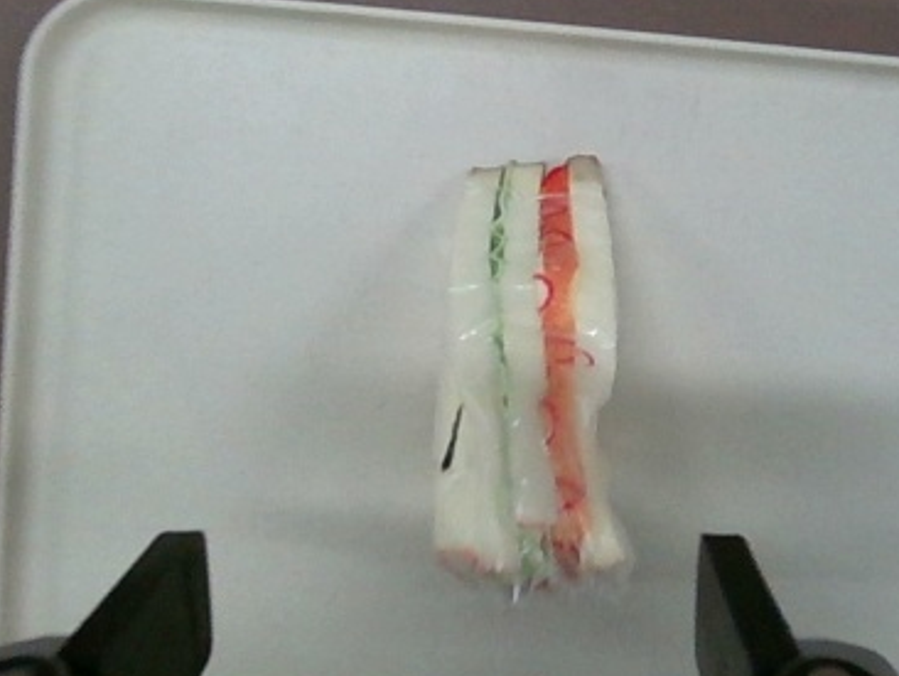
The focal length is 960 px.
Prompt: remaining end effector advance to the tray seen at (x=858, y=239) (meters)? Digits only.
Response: 0.171

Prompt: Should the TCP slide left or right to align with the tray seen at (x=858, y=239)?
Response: right

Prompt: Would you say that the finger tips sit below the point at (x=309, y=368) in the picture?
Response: yes

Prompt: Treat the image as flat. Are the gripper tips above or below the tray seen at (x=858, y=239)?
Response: below

